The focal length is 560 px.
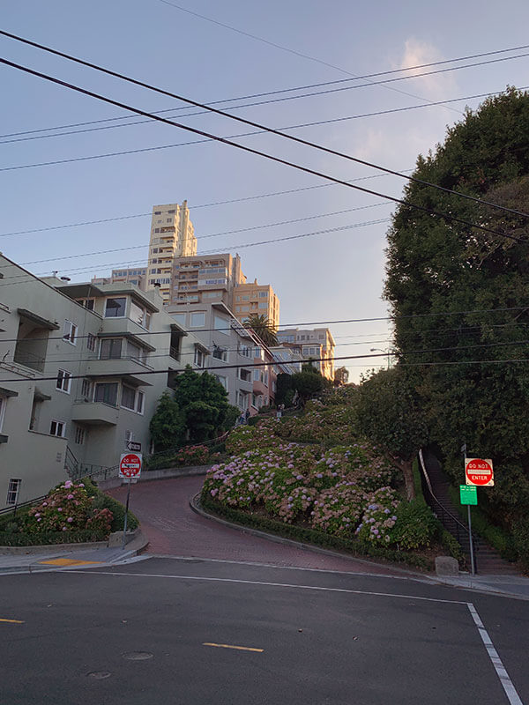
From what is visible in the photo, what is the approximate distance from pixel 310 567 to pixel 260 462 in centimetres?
1006

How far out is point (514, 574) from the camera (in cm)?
1767

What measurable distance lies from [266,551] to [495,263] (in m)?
12.7

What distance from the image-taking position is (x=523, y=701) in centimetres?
563

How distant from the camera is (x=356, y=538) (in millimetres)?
20281

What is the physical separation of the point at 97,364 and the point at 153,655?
101 feet

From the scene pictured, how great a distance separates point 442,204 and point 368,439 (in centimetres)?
1003

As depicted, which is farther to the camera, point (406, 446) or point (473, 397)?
point (406, 446)

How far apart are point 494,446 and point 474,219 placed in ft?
23.7

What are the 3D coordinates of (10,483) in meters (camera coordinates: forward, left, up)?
(24.05, 10.88, -5.60)

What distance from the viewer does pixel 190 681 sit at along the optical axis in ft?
18.8

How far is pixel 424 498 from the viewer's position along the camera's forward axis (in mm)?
23578

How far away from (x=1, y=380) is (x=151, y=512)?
29.3 feet

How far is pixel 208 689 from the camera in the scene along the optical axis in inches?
216

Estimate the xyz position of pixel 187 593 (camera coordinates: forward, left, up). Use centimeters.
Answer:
(1117, 153, -479)

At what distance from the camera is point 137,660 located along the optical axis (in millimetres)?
6375

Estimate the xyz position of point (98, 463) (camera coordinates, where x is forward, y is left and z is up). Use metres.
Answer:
(35.12, 10.38, -6.91)

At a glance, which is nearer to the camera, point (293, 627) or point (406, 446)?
point (293, 627)

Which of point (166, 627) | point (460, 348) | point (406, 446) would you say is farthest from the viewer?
point (406, 446)

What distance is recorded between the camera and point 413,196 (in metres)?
21.6

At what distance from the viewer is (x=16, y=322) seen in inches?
1055

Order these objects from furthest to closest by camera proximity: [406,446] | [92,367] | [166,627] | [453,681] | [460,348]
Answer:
1. [92,367]
2. [406,446]
3. [460,348]
4. [166,627]
5. [453,681]
